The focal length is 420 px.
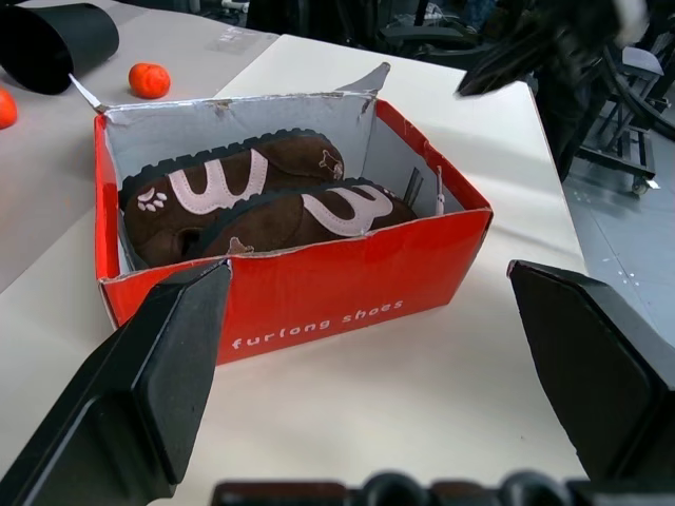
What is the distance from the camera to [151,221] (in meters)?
0.221

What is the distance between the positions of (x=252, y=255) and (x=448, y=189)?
0.134 meters

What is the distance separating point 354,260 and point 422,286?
0.061 metres

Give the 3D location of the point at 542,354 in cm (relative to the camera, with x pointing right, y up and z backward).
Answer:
(4.3, -2.2, -8.7)

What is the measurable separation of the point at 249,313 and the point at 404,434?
3.94 inches

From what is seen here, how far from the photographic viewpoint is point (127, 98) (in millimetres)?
435

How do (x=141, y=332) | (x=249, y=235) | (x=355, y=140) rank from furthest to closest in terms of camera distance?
1. (x=355, y=140)
2. (x=249, y=235)
3. (x=141, y=332)

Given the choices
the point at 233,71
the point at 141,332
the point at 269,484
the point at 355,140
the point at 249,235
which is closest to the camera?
the point at 269,484

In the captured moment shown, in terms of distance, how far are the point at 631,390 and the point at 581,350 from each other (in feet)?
0.040

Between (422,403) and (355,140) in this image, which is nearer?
(422,403)

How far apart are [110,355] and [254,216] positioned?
0.153 m

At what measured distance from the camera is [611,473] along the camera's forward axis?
0.066 meters

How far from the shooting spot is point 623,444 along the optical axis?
64mm

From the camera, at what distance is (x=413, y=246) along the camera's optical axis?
0.705 ft

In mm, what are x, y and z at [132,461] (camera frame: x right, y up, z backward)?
(-31, -31, -61)

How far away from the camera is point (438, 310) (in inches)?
10.69

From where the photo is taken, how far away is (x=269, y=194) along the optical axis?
22.5cm

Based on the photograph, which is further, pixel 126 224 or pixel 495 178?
pixel 495 178

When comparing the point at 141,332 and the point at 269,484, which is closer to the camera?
the point at 269,484

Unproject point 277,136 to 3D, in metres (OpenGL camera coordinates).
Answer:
(-0.039, 0.076, -0.270)

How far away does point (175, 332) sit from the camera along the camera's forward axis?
2.70 inches

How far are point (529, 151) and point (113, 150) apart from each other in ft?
1.353

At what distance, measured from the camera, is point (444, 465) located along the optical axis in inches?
7.90
